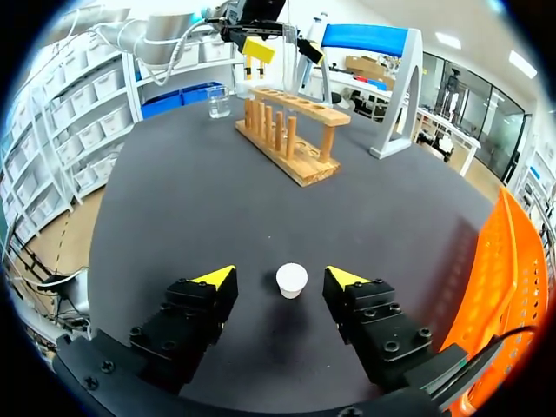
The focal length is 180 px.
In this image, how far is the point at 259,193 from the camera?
218mm

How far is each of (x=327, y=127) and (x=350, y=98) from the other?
11.327 feet

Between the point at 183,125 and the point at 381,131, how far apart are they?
0.469 metres

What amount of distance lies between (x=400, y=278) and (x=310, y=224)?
0.108 meters

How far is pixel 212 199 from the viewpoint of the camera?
8.21 inches

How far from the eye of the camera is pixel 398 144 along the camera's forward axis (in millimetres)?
325

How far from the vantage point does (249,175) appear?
0.802 feet

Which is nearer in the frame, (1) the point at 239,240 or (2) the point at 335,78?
(1) the point at 239,240

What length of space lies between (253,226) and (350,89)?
142.53 inches

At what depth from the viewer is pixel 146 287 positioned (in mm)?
124

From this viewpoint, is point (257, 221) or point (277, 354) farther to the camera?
point (257, 221)

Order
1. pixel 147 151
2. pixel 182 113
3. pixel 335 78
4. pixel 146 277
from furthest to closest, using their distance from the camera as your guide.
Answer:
pixel 335 78
pixel 182 113
pixel 147 151
pixel 146 277

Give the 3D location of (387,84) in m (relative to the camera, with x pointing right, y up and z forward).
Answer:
(1.795, 2.019, 2.262)

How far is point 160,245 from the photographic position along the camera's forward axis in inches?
6.21

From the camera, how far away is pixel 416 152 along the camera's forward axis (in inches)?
13.21

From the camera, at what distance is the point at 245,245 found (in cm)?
16.6

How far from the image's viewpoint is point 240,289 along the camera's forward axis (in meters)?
0.135

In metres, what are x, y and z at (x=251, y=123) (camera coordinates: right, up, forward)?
(-0.056, 0.147, 0.315)

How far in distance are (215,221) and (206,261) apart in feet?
0.156

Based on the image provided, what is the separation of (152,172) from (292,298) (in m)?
0.288

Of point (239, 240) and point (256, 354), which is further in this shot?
point (239, 240)

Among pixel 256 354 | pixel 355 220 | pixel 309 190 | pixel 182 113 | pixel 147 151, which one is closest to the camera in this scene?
pixel 256 354

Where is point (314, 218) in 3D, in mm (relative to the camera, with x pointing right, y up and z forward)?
(35, -16, 191)
